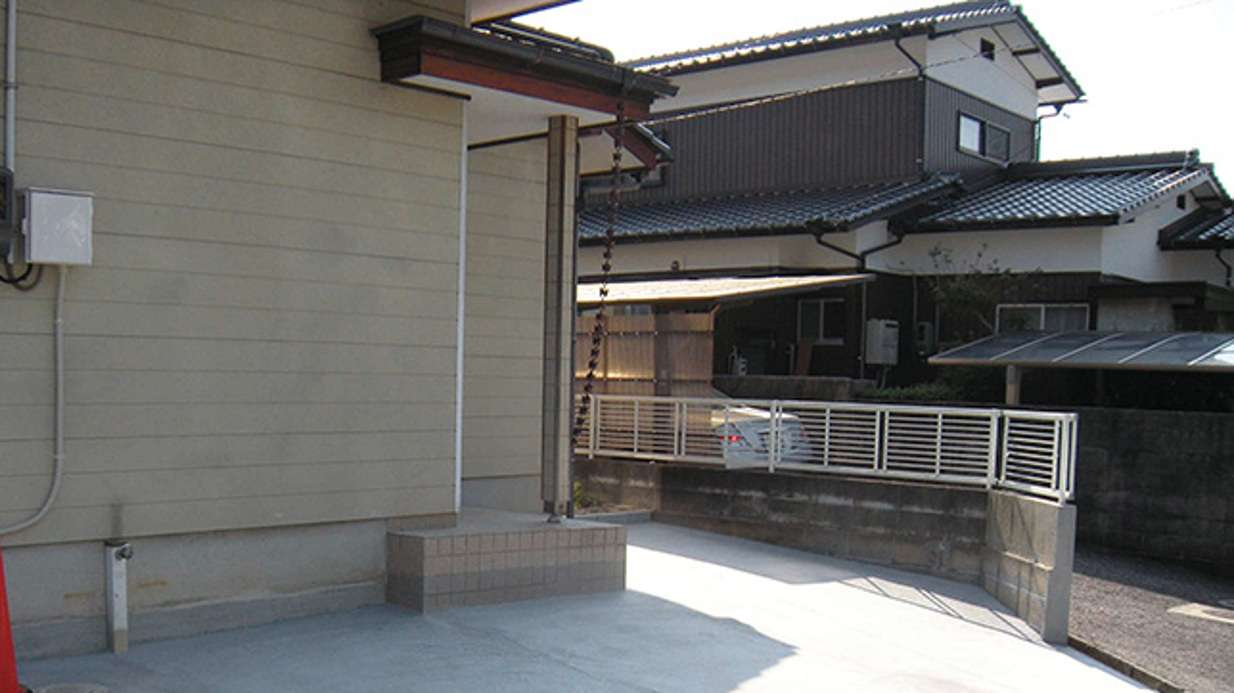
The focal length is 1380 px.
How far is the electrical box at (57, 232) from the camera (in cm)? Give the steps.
Opposite edges: (57, 190), (57, 266)
True size ≈ 33.0 cm
Apparent size = 266 − 190 = 76 px
Depth = focal length × true size / apparent size = 1380 × 33.0 / 76 = 599.2 cm
